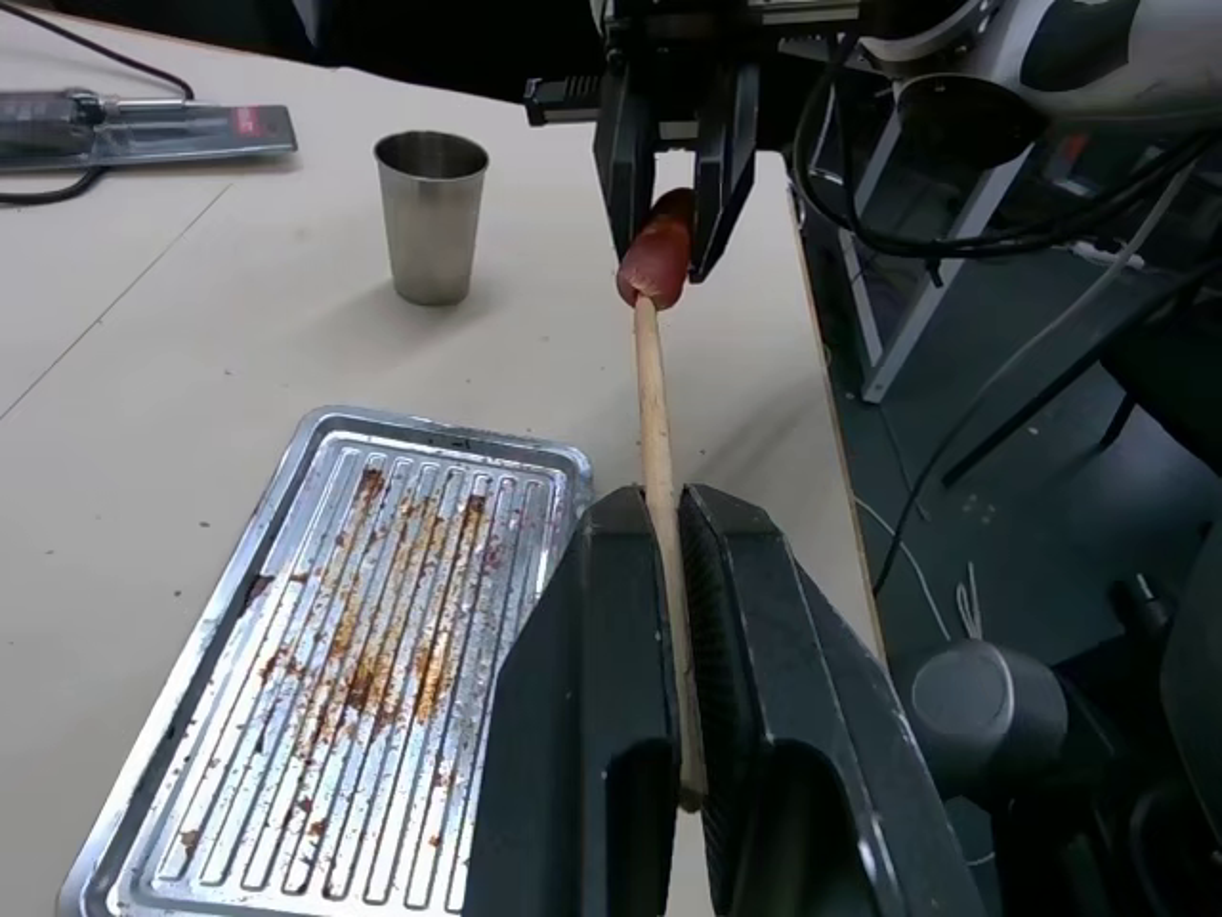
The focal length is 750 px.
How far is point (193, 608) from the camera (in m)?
0.292
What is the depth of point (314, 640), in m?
0.288
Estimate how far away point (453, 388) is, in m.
0.411
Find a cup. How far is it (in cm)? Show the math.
Location: (428, 216)
Edge pixels: (431, 132), (431, 304)
Size in the image = 304 - 132 = 172 px
Physical size ~ 9.7 cm
Depth = focal length * physical size / size in the image = 750 * 9.7 / 172 = 42.3 cm
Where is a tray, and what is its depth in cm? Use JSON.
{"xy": [210, 765], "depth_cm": 24.7}
